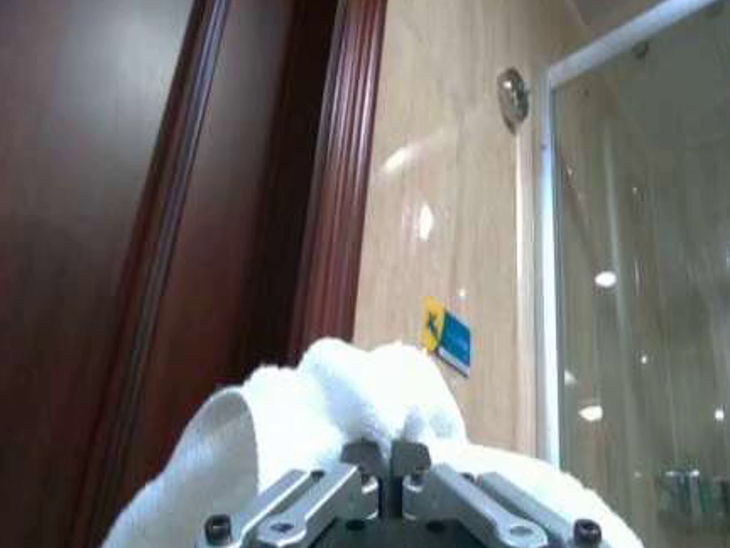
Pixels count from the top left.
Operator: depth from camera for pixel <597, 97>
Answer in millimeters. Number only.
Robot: 1284
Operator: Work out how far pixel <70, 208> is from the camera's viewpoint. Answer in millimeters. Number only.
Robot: 568
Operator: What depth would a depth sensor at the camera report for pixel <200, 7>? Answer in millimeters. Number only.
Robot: 735
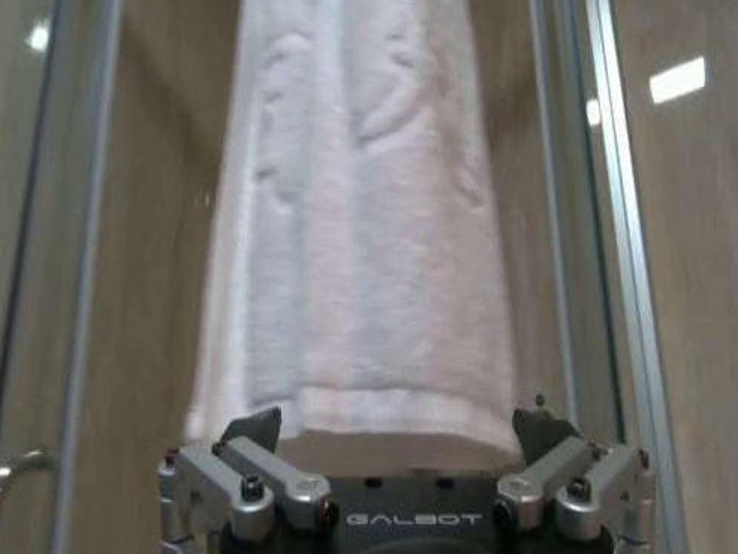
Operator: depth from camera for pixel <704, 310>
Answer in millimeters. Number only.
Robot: 690
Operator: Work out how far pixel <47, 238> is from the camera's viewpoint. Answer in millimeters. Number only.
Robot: 491
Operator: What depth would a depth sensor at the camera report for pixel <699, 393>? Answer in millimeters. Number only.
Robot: 719
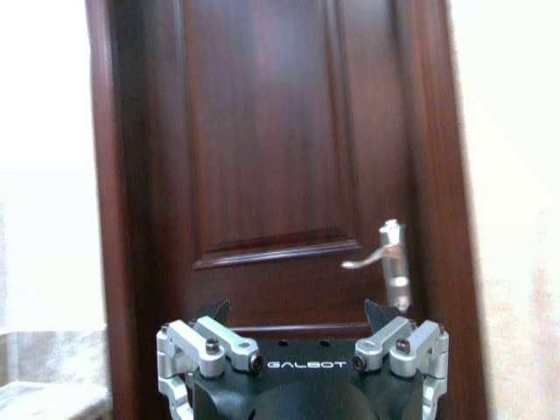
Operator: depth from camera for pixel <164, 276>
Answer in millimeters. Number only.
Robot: 759
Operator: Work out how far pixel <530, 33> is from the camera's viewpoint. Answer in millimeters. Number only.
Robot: 446
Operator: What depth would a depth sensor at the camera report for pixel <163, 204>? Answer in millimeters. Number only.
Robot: 765
